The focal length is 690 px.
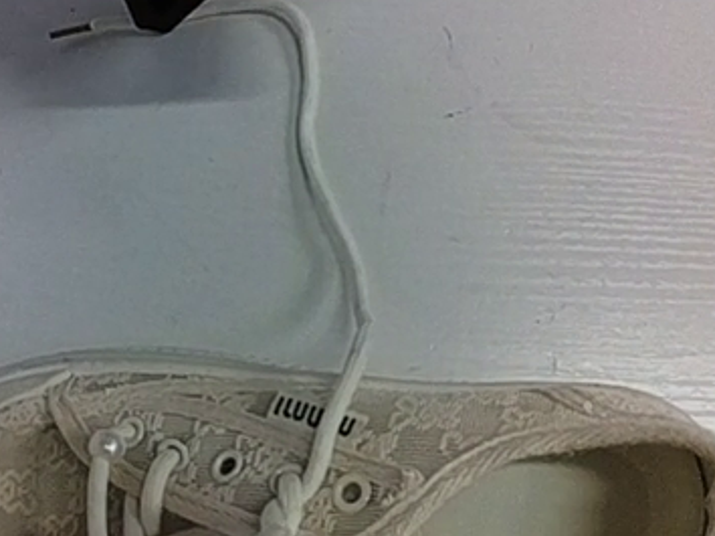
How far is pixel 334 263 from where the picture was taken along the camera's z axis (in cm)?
23.0

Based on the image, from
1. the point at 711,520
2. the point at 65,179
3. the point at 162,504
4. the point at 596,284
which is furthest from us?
the point at 65,179

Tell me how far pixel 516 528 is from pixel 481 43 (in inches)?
6.91

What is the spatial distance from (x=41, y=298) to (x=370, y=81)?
0.146 meters

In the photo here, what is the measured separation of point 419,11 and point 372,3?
0.019m

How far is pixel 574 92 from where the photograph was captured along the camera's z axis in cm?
24.6

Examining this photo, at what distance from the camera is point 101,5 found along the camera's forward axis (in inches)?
10.62

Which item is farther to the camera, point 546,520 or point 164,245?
point 164,245

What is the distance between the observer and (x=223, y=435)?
0.164 m

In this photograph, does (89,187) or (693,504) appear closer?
(693,504)

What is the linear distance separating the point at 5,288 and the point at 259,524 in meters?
0.149

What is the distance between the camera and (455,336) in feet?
0.726

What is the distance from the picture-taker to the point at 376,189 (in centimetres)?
23.8

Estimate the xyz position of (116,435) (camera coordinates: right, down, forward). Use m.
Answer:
(-0.060, 0.043, 0.162)

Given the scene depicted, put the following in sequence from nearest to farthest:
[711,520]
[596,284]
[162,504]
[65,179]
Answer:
[711,520] < [162,504] < [596,284] < [65,179]

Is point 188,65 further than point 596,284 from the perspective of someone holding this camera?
Yes

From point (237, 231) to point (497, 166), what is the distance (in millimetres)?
94

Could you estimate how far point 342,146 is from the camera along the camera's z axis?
24.3cm

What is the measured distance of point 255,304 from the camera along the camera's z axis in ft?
0.746

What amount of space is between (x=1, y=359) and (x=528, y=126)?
8.27 inches

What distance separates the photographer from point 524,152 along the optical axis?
0.239 metres

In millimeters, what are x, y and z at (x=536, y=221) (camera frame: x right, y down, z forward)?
(62, -16, 232)

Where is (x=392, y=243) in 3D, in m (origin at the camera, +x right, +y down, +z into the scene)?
(0.012, -0.008, 0.232)
